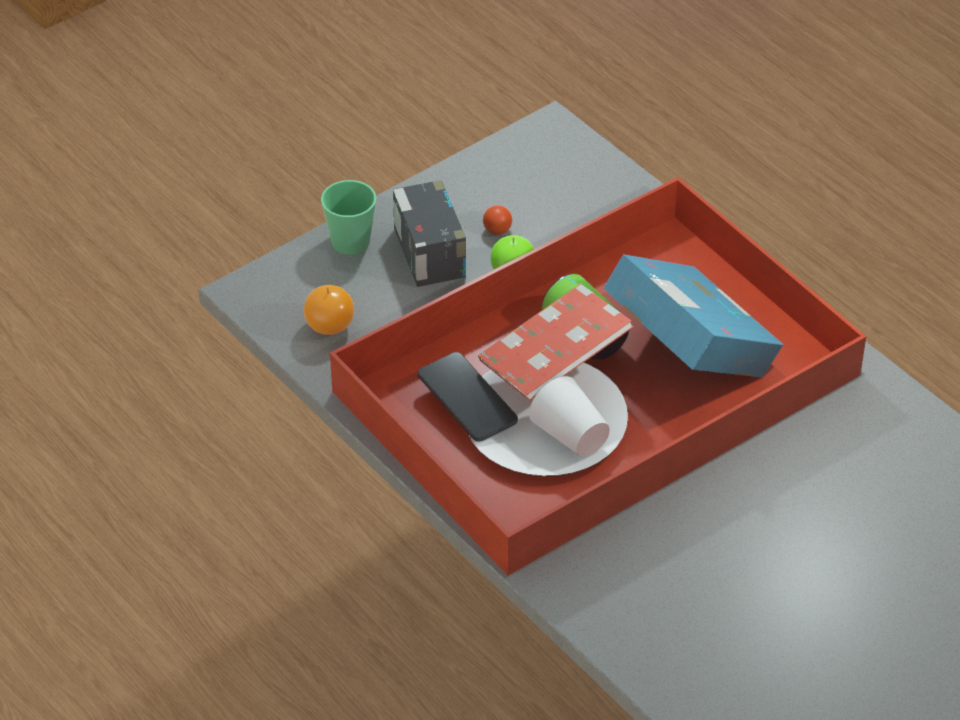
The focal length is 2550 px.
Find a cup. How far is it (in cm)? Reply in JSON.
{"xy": [349, 215], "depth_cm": 367.3}
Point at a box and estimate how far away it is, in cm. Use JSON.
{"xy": [692, 317], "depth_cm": 336.1}
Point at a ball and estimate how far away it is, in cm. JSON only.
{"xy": [497, 220], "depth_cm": 365.1}
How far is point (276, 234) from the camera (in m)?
4.668
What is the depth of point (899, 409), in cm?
344.0
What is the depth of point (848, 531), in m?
3.289
